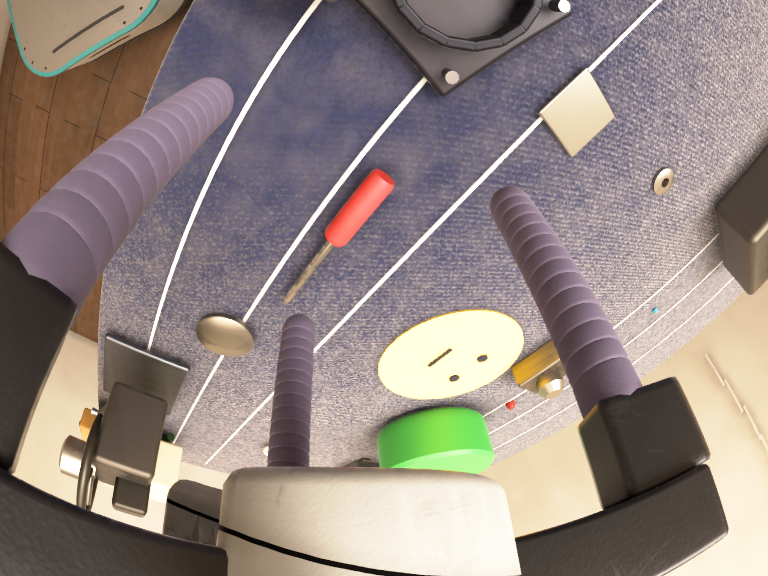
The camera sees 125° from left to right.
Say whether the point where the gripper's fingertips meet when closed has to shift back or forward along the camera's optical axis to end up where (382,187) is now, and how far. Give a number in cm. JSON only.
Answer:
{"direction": "forward", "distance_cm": 19.0}

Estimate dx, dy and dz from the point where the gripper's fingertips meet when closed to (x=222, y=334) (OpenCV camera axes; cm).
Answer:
(-21.6, 9.6, 33.0)

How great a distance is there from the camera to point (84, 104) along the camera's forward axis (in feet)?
2.477

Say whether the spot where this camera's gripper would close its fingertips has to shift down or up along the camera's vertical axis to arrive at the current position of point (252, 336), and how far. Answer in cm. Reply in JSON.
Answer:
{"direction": "down", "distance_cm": 9.9}

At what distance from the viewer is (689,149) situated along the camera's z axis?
33.9cm

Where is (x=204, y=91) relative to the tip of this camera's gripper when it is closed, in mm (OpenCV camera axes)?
(-32, -25, -60)

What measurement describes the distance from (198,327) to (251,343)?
0.082m

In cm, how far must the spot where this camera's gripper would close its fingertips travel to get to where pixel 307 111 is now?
21.1

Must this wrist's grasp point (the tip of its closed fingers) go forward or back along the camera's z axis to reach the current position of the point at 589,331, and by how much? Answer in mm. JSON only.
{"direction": "back", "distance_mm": 61}

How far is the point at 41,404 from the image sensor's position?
109.8cm

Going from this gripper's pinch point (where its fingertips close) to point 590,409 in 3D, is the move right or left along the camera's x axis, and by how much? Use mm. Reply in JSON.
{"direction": "right", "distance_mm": 64}

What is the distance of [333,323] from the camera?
19.43 inches

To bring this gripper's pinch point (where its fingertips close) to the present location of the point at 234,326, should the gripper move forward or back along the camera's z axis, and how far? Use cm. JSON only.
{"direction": "forward", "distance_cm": 32.0}

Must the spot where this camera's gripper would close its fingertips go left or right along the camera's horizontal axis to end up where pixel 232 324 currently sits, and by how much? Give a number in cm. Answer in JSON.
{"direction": "left", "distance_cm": 19.3}

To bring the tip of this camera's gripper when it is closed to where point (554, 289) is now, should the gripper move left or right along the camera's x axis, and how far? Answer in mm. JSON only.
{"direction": "right", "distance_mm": 64}

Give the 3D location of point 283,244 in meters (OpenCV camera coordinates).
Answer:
(-0.116, -0.050, 0.391)

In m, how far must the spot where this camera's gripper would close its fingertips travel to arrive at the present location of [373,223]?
0.254

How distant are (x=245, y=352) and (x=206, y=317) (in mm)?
84

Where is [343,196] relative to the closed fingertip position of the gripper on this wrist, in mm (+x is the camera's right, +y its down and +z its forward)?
(-26, -67, 222)

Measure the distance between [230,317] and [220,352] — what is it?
81mm
